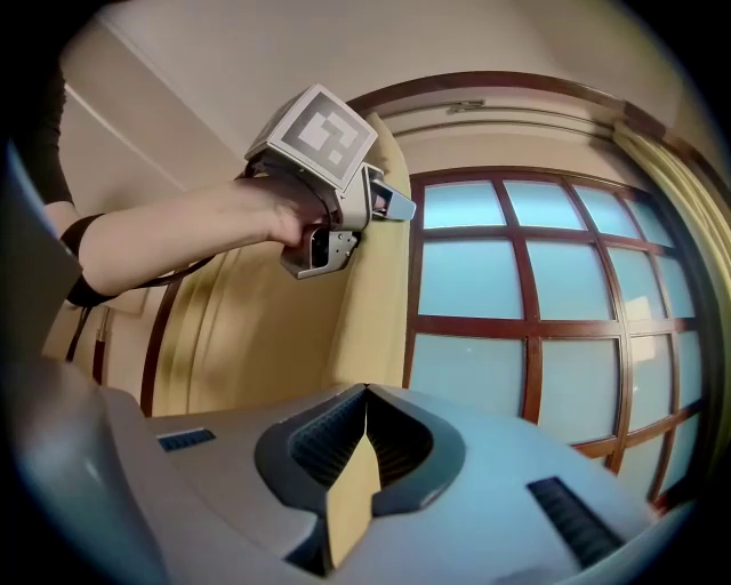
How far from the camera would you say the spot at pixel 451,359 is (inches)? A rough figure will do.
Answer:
14 in.
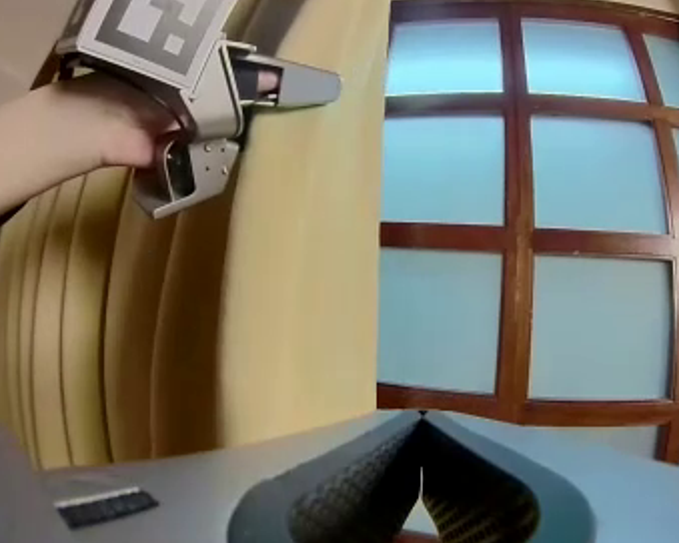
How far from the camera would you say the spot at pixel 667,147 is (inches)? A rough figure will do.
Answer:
11 in.
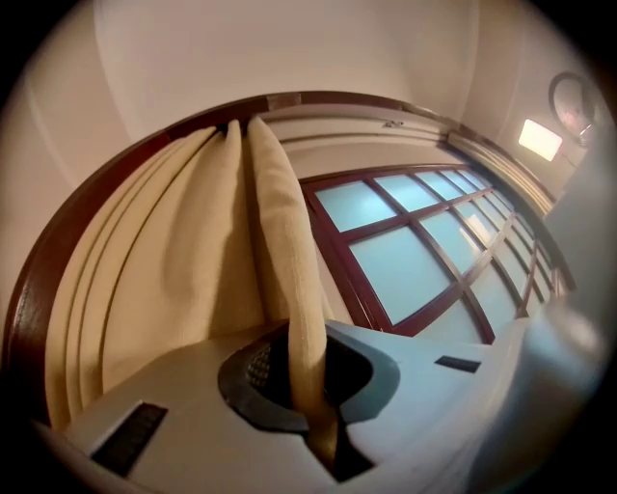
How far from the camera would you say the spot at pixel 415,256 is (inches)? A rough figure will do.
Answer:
14 in.
